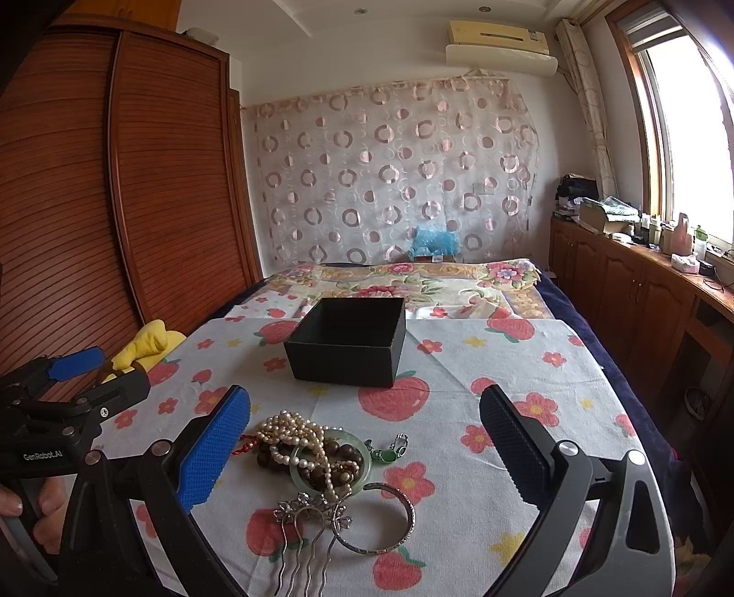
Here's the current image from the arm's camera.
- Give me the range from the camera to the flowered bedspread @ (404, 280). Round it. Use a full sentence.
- The estimated depth of the flowered bedspread @ (404, 280) from the camera is 55 inches.
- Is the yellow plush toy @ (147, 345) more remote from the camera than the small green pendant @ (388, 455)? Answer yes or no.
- yes
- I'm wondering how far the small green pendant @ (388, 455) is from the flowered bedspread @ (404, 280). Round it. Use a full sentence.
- The actual distance between the flowered bedspread @ (404, 280) and the small green pendant @ (388, 455) is close to 47 inches.
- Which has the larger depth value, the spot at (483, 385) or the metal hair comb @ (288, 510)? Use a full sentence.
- Comparing the metal hair comb @ (288, 510) and the spot at (483, 385), the more distant object is the spot at (483, 385).
